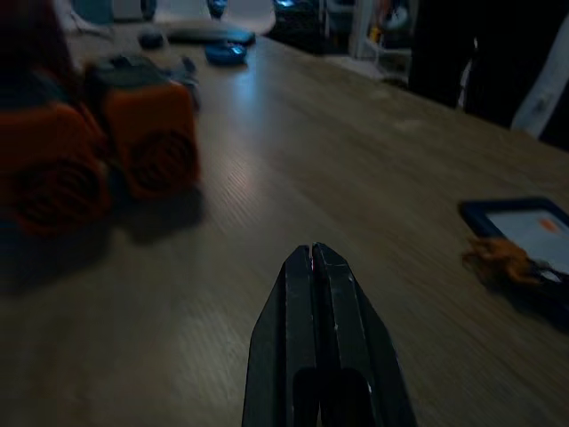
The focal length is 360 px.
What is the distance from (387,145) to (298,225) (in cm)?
17.3

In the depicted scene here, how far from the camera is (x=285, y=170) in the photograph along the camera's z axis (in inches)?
12.75

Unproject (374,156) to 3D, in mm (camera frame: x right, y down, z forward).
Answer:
(92, -60, 352)

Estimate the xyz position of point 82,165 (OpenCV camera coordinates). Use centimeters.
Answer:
(-12.5, -3.2, 21.8)

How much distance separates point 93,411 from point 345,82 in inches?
20.85

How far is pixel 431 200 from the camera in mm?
291

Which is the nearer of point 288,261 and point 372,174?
point 288,261

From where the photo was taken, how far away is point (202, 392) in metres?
0.16

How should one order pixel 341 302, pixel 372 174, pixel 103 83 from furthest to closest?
pixel 372 174
pixel 103 83
pixel 341 302

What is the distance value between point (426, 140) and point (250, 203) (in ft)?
0.74

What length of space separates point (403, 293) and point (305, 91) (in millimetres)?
380

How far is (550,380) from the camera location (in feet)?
0.54

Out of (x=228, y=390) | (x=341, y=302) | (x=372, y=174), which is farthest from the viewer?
(x=372, y=174)

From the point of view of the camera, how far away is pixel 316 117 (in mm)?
432

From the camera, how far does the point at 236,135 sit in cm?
38.2

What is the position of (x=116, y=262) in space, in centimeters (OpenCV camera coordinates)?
(-10.4, 2.9, 22.0)

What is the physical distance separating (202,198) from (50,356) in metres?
0.15

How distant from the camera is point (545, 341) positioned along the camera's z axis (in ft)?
0.60

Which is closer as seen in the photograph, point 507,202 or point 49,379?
point 49,379

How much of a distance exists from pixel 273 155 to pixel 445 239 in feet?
0.58

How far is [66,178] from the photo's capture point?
21.6 cm

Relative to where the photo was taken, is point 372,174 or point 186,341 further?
point 372,174

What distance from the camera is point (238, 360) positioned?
17.0 cm
